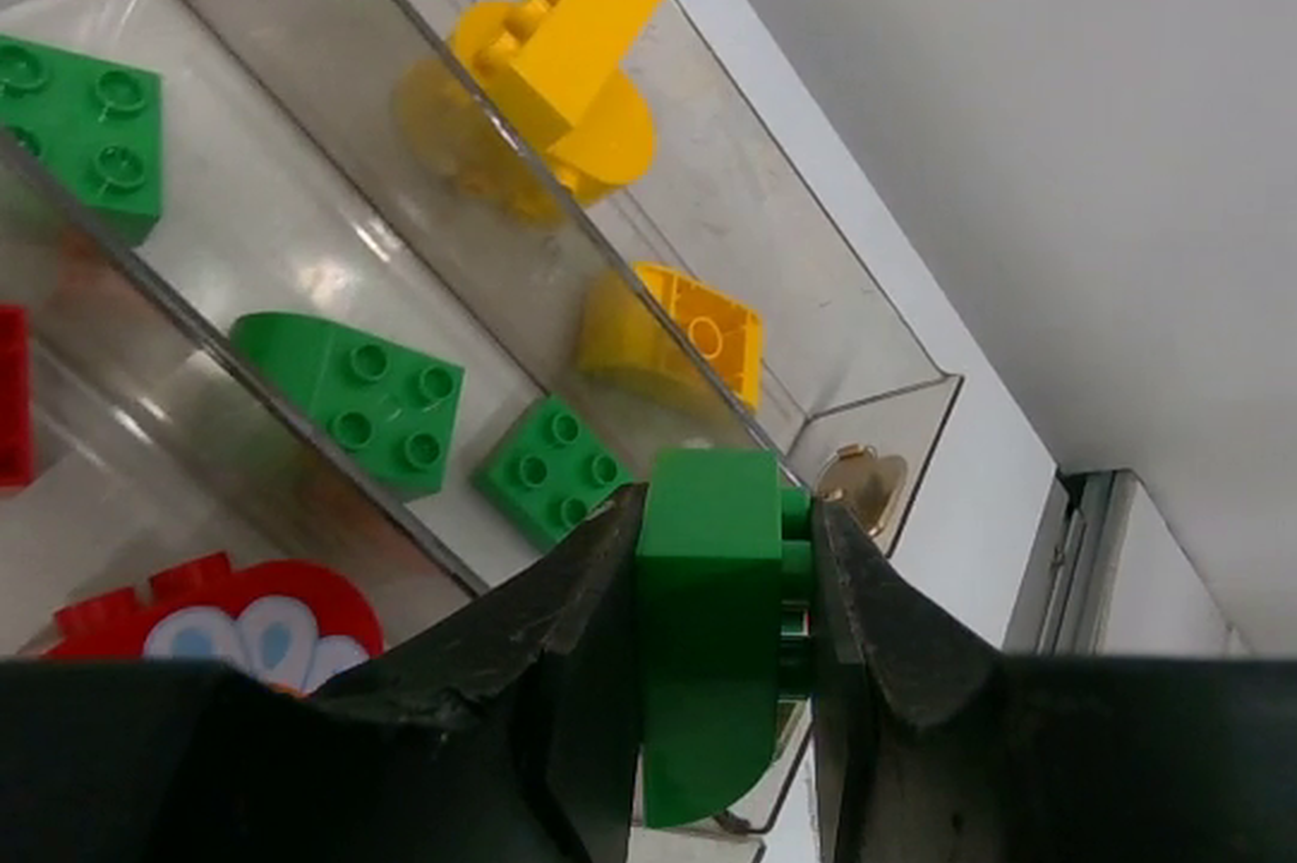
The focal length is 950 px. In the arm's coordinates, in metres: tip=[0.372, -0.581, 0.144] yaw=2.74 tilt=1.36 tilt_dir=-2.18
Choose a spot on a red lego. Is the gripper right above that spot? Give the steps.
Red lego: pixel (17, 471)
Going straight down, the gripper lands at: (399, 611)
Error right in the image: about -0.079 m
Error up in the image: about 0.013 m
Image right, in the arm's axes = (cos(yaw), sin(yaw)) = (cos(2.74), sin(2.74)) = (-0.920, 0.391)
Image up, in the arm's axes = (-sin(yaw), cos(yaw)) = (-0.391, -0.920)
Move = error right * image right + error up * image up = -0.079 * (-0.920, 0.391) + 0.013 * (-0.391, -0.920) = (0.068, -0.043) m
New position = tip + move = (0.372, -0.581) + (0.068, -0.043) = (0.440, -0.624) m
Length of the move = sqrt(0.068^2 + (-0.043)^2) = 0.080 m
Lined up (within 0.02 m)? 0.080 >= 0.02, so no
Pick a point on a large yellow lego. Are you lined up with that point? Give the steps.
Large yellow lego: pixel (626, 346)
Going straight down, the gripper lands at: (399, 611)
Error right in the image: about 0.027 m
Error up in the image: about 0.065 m
Image right, in the arm's axes = (cos(yaw), sin(yaw)) = (cos(2.74), sin(2.74)) = (-0.920, 0.391)
Image up, in the arm's axes = (-sin(yaw), cos(yaw)) = (-0.391, -0.920)
Move = error right * image right + error up * image up = 0.027 * (-0.920, 0.391) + 0.065 * (-0.391, -0.920) = (-0.050, -0.049) m
New position = tip + move = (0.372, -0.581) + (-0.050, -0.049) = (0.322, -0.630) m
Length of the move = sqrt((-0.050)^2 + (-0.049)^2) = 0.070 m
Lined up (within 0.02 m)? 0.070 >= 0.02, so no
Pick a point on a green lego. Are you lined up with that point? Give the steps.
Green lego: pixel (82, 111)
Going straight down, the gripper lands at: (399, 611)
Error right in the image: about -0.090 m
Error up in the image: about 0.080 m
Image right, in the arm's axes = (cos(yaw), sin(yaw)) = (cos(2.74), sin(2.74)) = (-0.920, 0.391)
Image up, in the arm's axes = (-sin(yaw), cos(yaw)) = (-0.391, -0.920)
Move = error right * image right + error up * image up = -0.090 * (-0.920, 0.391) + 0.080 * (-0.391, -0.920) = (0.052, -0.109) m
New position = tip + move = (0.372, -0.581) + (0.052, -0.109) = (0.424, -0.690) m
Length of the move = sqrt(0.052^2 + (-0.109)^2) = 0.121 m
Lined up (within 0.02 m)? 0.121 >= 0.02, so no
